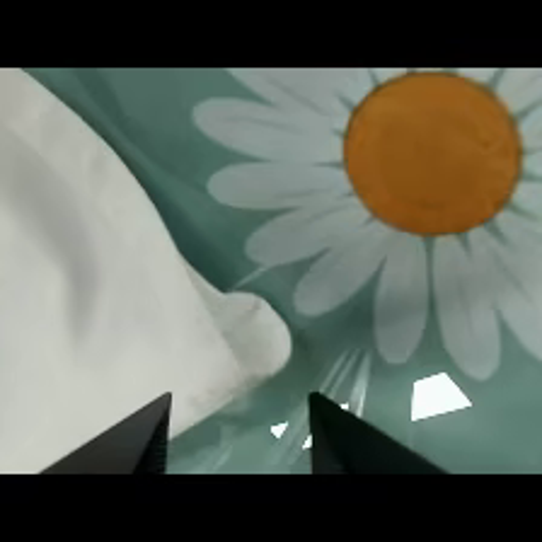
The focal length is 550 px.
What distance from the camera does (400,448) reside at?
0.145m

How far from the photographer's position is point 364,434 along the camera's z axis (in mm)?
155

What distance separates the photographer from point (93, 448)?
144 mm

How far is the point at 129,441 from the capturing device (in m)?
0.150

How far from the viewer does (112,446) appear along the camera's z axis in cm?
14.6
